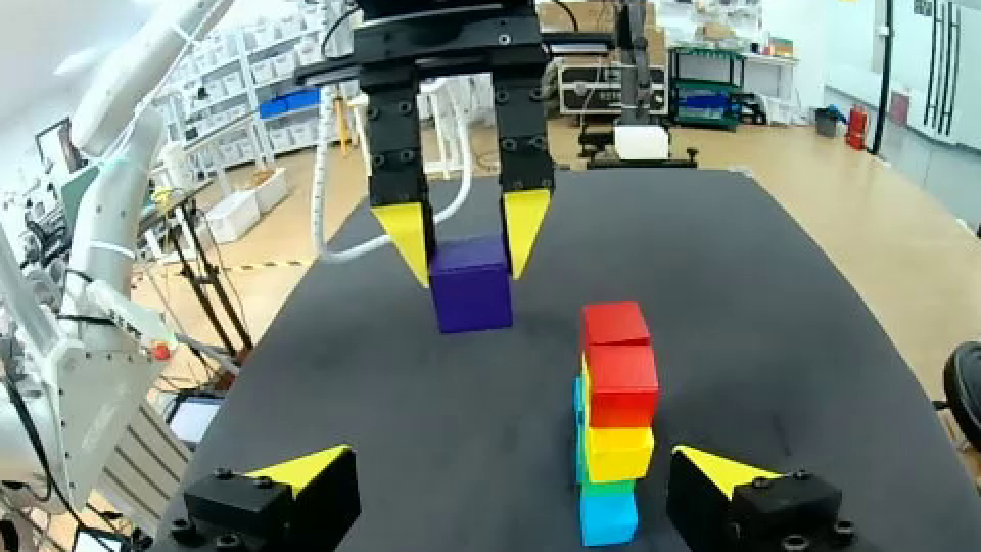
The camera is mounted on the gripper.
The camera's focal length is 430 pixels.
Q: need width of the purple cube at (466, 270)
Answer in metres. A rough figure will do.
A: about 0.03 m
Q: Determine whether the red cube at (622, 369) is narrower than 0.015 m. Yes or no?
A: no
Q: How far is the red cube at (622, 369) away from the purple cube at (466, 270)? Answer in metres. A rough figure will do.
A: about 0.09 m
Q: Which is farther out, the red cube at (622, 369) or the purple cube at (466, 270)?
A: the red cube
